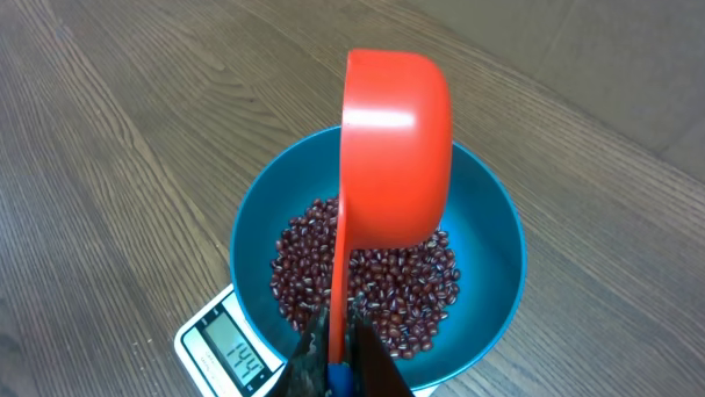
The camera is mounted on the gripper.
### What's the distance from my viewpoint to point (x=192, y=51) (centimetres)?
47.0 cm

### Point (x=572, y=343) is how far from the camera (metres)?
0.280 m

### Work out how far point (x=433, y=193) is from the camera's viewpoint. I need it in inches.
4.0 in

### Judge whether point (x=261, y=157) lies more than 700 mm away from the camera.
no

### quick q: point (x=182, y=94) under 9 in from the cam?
no

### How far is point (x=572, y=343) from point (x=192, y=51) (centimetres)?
50.5 cm

